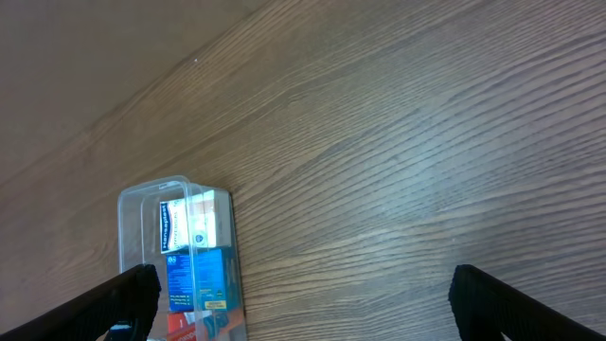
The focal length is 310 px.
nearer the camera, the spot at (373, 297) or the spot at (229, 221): the spot at (373, 297)
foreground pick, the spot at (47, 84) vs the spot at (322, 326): the spot at (322, 326)
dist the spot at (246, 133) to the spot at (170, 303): 11 inches
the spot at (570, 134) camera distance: 12 inches
